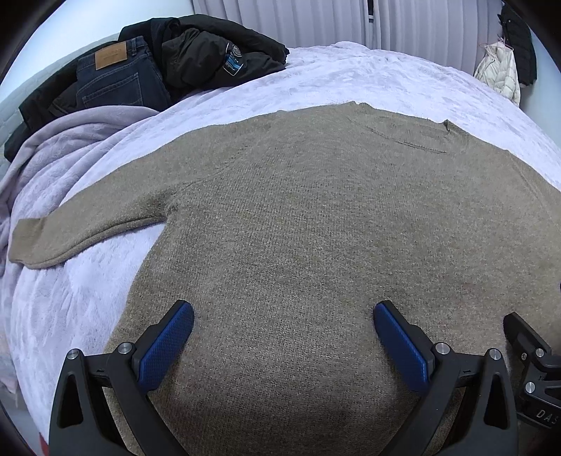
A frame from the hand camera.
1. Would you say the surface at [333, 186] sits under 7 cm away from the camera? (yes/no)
no
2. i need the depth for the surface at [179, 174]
In this image, the depth of the surface at [179, 174] is roughly 17.4 cm.
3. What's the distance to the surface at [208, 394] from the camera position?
The picture puts the surface at [208, 394] at a depth of 7.9 cm.
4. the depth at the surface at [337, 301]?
The distance between the lens and the surface at [337, 301] is 9.9 cm.
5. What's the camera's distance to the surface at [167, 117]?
Along the camera's viewing axis, the surface at [167, 117] is 34.3 cm out.
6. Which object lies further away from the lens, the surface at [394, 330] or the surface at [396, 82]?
As for the surface at [394, 330] and the surface at [396, 82], the farther away is the surface at [396, 82].
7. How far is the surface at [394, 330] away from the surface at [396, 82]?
Straight-line distance, the surface at [394, 330] to the surface at [396, 82]: 47.3 cm.
